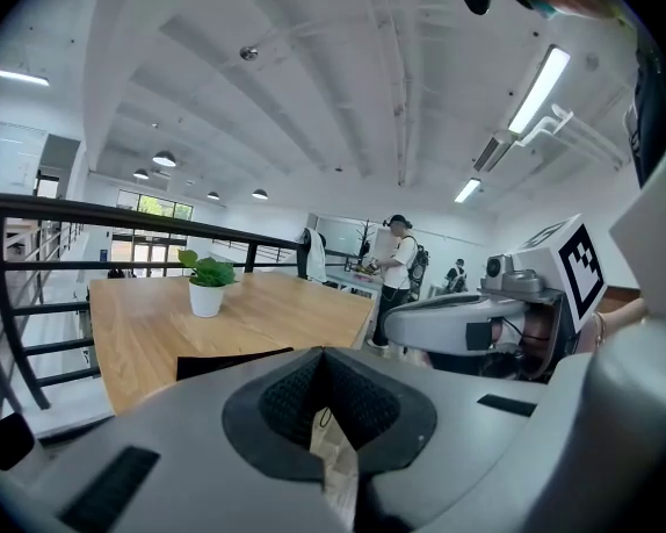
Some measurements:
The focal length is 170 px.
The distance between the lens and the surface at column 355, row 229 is 5.21 metres.
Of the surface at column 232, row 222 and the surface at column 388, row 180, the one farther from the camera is the surface at column 232, row 222.
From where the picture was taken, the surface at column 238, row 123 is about 3.12 metres away.
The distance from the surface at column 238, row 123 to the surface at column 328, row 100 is 2.38 metres.
